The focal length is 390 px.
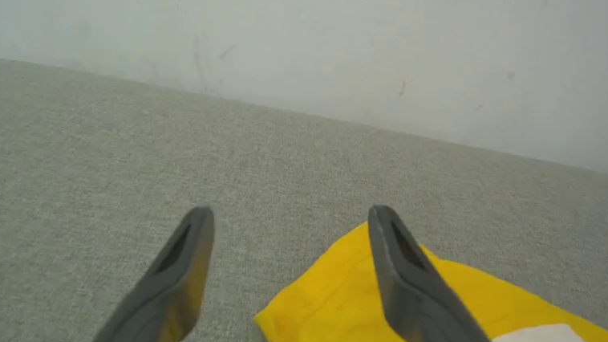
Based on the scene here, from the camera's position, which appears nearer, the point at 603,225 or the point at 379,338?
the point at 379,338

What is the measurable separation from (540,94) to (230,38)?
15.73 inches

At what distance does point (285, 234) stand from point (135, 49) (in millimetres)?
389

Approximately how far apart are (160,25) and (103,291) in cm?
38.4

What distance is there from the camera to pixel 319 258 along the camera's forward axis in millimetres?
221

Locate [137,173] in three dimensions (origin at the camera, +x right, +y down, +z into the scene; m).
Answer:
(-0.110, 0.002, 0.262)

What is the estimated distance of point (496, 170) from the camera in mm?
354

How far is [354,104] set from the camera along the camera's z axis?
0.53 metres

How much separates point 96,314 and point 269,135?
7.55 inches

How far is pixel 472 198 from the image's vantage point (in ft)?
1.00

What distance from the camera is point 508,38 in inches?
17.92

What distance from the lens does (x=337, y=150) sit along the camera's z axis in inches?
13.01

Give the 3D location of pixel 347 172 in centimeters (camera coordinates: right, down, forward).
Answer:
(3.4, 0.1, 30.3)

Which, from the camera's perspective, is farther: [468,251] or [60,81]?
[60,81]

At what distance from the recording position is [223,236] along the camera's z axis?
8.95 inches

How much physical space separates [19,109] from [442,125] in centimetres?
47.4

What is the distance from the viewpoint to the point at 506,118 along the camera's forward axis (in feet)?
1.71

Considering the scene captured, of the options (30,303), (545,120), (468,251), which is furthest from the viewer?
(545,120)

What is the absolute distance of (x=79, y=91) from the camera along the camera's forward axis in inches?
13.72

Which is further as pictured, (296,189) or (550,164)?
(550,164)

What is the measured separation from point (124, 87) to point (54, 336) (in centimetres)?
25.9

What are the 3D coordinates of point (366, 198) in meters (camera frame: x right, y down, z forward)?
(0.045, 0.020, 0.278)

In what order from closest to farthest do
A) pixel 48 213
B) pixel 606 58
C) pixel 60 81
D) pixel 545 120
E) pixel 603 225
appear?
pixel 48 213
pixel 603 225
pixel 60 81
pixel 606 58
pixel 545 120
